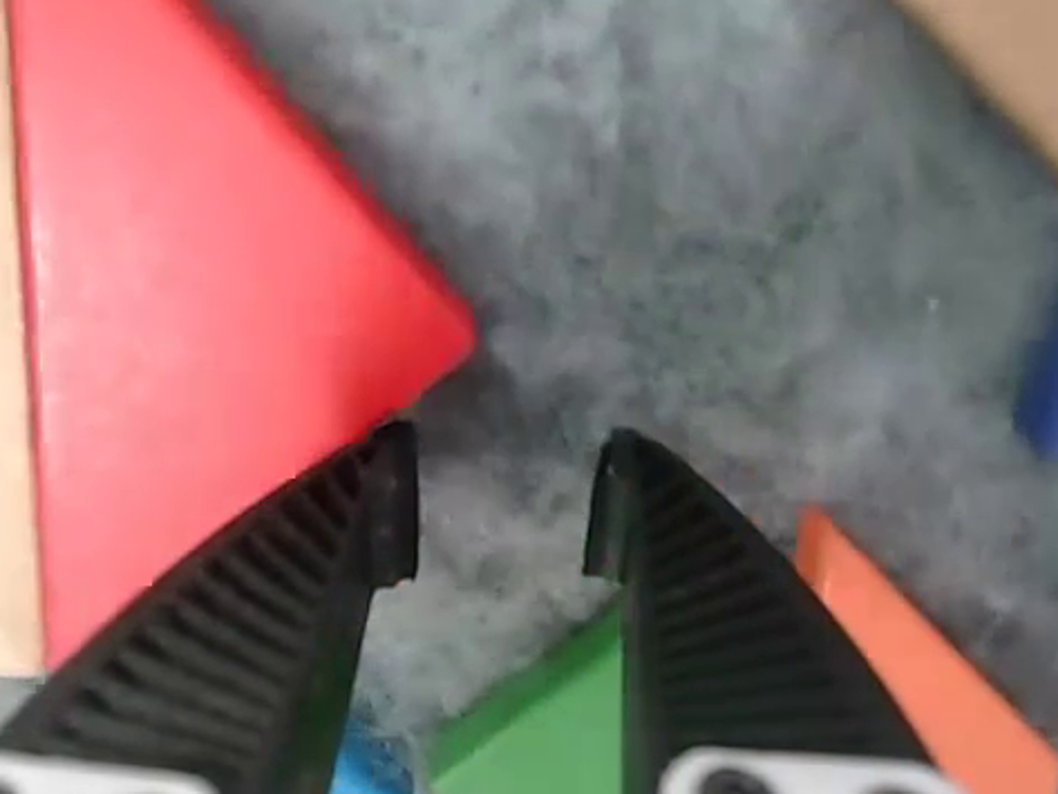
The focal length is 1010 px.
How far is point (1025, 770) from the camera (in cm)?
12.7
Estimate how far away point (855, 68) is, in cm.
10.9
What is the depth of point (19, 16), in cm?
9.9
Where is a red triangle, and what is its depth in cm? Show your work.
Location: (233, 312)
Edge pixels: (25, 243), (391, 221)
Size in the image = sqrt((391 - 25)^2 + (243 - 221)^2) = 367 px
Actual size ≈ 3.9 cm
Distance = focal length * actual size / size in the image = 1010 * 3.9 / 367 = 10.7 cm
